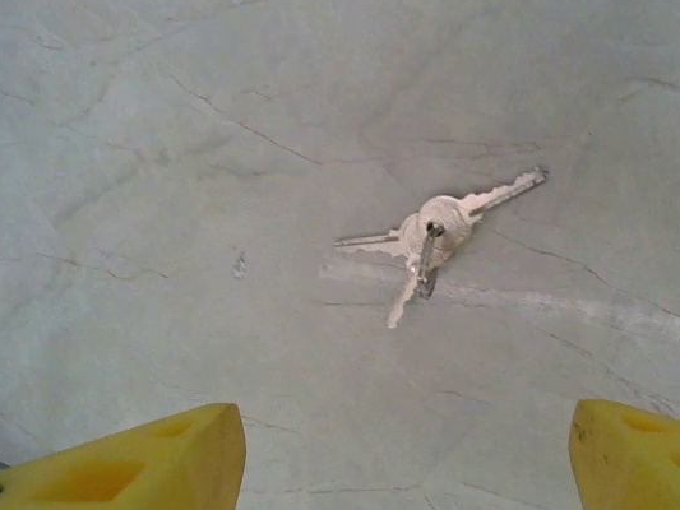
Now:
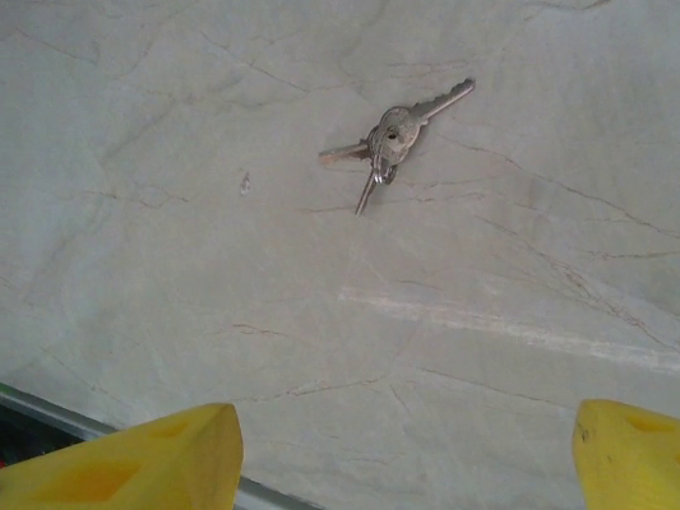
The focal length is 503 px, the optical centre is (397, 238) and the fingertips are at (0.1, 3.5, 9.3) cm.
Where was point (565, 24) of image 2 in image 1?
out of view
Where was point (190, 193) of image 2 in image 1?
[170, 268]
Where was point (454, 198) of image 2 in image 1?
[513, 306]
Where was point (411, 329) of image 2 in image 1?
[451, 442]
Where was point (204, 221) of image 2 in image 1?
[189, 301]
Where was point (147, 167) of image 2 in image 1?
[112, 234]
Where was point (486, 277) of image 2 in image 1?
[549, 397]
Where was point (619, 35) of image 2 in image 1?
out of view
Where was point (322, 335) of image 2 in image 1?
[340, 437]
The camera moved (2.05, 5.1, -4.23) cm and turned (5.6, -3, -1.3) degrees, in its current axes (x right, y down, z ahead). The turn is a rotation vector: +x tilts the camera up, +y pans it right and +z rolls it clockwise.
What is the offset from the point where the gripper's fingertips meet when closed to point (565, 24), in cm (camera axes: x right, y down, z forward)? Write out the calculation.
Same point in image 1: out of view, so can't triangulate
Depth ≈ 16.0 cm
Right of the camera = (x − centre x) × depth ÷ focal length = (565 − 397) × 16.0 ÷ 503 = 5.3 cm
Down from the camera = (y − centre y) × depth ÷ focal length = (24 − 238) × 16.0 ÷ 503 = -6.8 cm
Offset = (right, down, depth) − fingertips = (5.3, -6.8, 16.0) − (0.1, 3.5, 9.3) = (5.2, -10.3, 6.7) cm
Between the fingers? no
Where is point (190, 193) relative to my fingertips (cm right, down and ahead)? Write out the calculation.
Same point in image 1: (170, 268)
Lens distortion: small
Corrected for the turn = (170, 268) rotated by (-5.6, 3, 1.3) degrees = (198, 312)
Shift in y = 312 − 193 = 119 px
Pixels from centre = 312 − 238 = 74 px
Depth = (focal length × move down − pixels from centre × move ahead) ÷ shift = (503 × 5.1 − 74 × (-4.23)) ÷ 119 = (2565.3 − (-313.02)) ÷ 119 = 2878.32 ÷ 119 = 24.2 cm
Right of the camera = (x − centre x) × depth ÷ focal length = (190 − 397) × 24.2 ÷ 503 = -10.0 cm
Down from the camera = (y − centre y) × depth ÷ focal length = (193 − 238) × 24.2 ÷ 503 = -2.2 cm
Offset = (right, down, depth) − fingertips = (-10.0, -2.2, 24.2) − (0.1, 3.5, 9.3) = (-10.1, -5.7, 14.9) cm
Between the fingers? no
